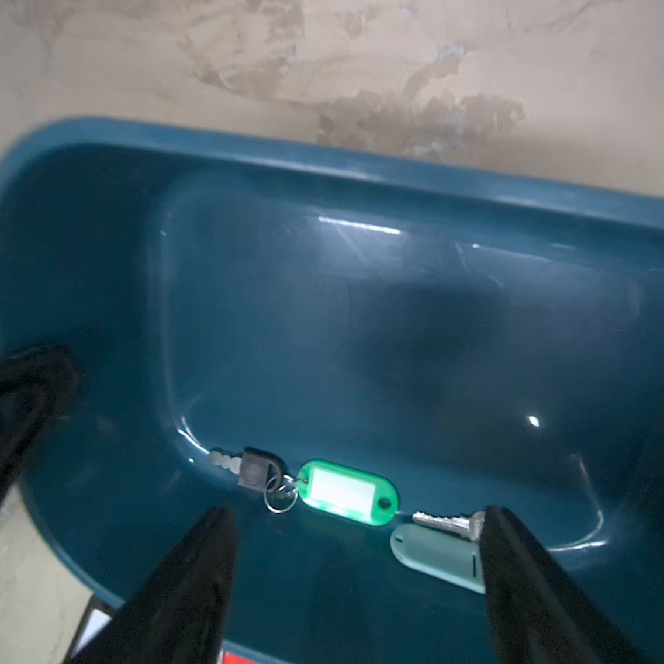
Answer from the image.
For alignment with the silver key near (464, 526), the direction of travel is right.
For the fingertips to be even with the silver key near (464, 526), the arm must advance 6 centimetres.
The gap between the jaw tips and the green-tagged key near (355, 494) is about 9 centimetres.
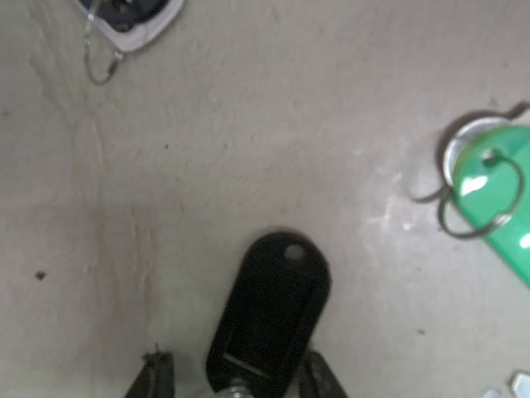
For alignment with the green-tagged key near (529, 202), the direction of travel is right.
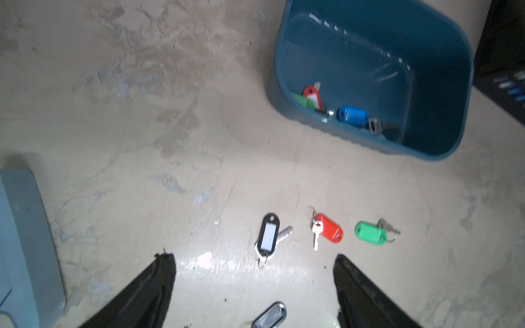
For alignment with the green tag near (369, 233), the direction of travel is right.
